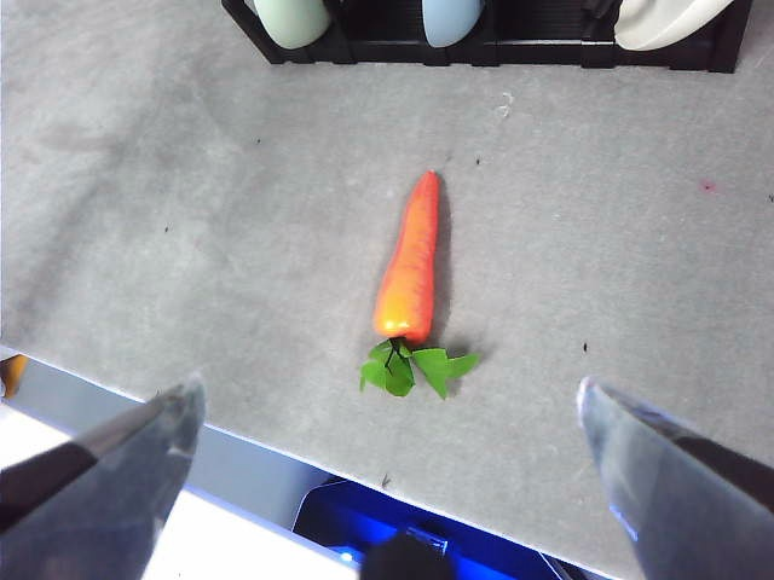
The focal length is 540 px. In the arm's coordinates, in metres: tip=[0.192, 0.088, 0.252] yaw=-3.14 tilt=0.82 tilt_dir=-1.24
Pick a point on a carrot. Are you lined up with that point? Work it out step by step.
Carrot: at (404, 302)
Going straight down, the gripper lands at: (515, 469)
Error right in the picture ~ -0.063 m
Error up in the picture ~ 0.106 m
Picture right, in the arm's axes = (cos(yaw), sin(yaw)) = (cos(-3.14), sin(-3.14)) = (-1.000, -0.002)
Picture up, in the arm's axes = (-sin(yaw), cos(yaw)) = (0.002, -1.000)
Move = error right * picture right + error up * picture up = -0.063 * (-1.000, -0.002) + 0.106 * (0.002, -1.000) = (0.063, -0.106) m
New position = tip + move = (0.192, 0.088) + (0.063, -0.106) = (0.255, -0.018) m
Distance to move = sqrt(0.063**2 + (-0.106)**2) = 0.123 m
Lined up (within 0.02 m)? 0.123 >= 0.02, so no
